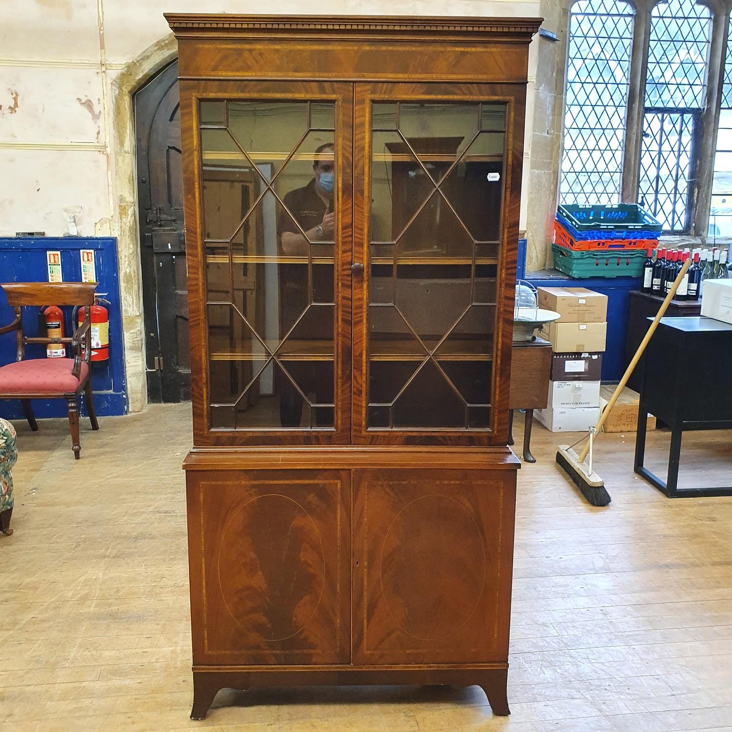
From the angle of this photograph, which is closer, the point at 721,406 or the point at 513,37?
the point at 513,37

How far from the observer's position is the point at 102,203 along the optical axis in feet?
16.8

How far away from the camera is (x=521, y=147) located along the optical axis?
215 centimetres

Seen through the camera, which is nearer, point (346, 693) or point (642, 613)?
point (346, 693)

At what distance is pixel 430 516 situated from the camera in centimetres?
234

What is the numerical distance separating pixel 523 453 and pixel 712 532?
125 centimetres

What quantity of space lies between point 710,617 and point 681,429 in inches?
51.0

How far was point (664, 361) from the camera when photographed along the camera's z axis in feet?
13.5

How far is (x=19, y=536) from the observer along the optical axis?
141 inches

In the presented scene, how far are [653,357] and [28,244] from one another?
4053 mm

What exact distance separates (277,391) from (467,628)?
96 cm

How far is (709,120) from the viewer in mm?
6258

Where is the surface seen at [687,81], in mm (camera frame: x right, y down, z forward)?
(2663, -2359, 6219)

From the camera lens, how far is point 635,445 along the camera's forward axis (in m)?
4.79

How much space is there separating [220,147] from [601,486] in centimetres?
280

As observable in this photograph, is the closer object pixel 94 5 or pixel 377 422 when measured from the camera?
pixel 377 422

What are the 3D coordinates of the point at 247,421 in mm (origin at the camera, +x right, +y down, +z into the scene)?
(-361, 169, 2291)

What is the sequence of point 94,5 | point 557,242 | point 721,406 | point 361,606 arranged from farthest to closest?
point 557,242 > point 94,5 > point 721,406 > point 361,606

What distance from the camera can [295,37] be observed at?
2.06 metres

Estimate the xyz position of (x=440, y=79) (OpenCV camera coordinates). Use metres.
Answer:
(0.21, -0.81, 2.11)

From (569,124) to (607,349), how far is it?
1.86 metres

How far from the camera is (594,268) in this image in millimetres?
5703

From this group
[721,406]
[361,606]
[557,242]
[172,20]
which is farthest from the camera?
[557,242]
